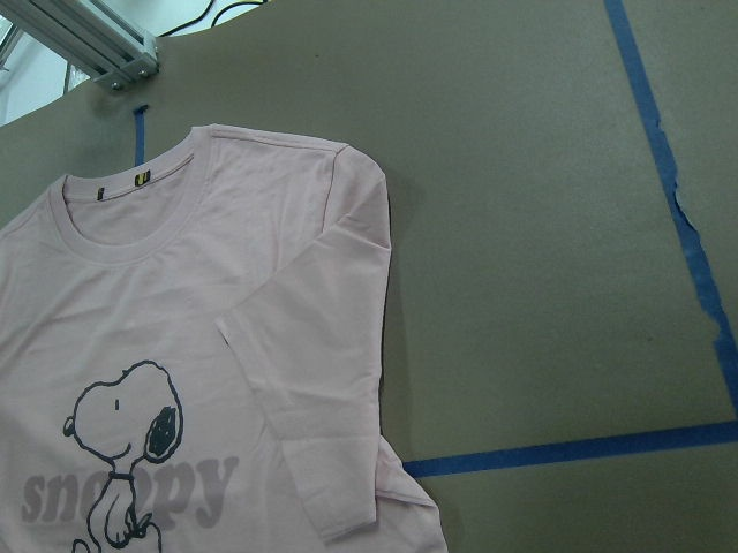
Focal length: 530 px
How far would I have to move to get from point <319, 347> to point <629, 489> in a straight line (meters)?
Somewhere around 0.201 m.
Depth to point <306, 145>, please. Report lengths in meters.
Roughly 0.416 m from the viewpoint.
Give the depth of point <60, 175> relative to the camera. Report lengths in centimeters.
I'd say 52.3 cm.
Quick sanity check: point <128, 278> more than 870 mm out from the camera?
No
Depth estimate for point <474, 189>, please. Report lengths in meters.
Looks like 0.354 m.
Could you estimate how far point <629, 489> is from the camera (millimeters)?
The camera is 277 mm from point <629, 489>.
